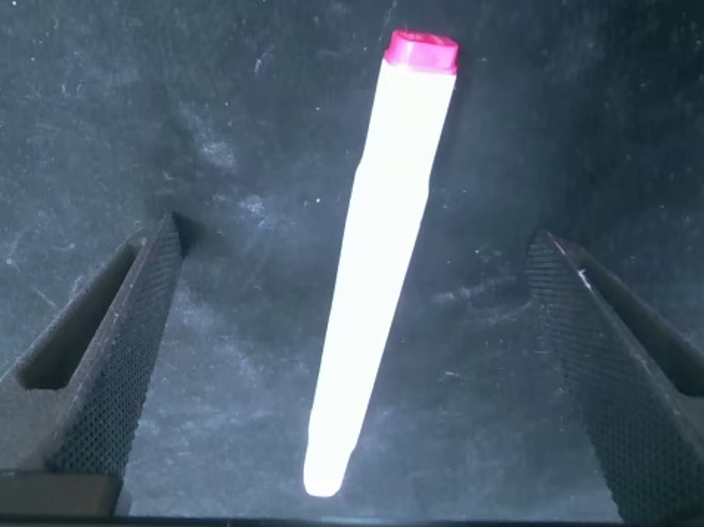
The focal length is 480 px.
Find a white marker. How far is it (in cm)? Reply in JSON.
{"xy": [418, 67], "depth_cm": 8.9}
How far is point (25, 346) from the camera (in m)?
0.147
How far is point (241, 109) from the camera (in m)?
0.104
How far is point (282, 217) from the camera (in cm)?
12.0
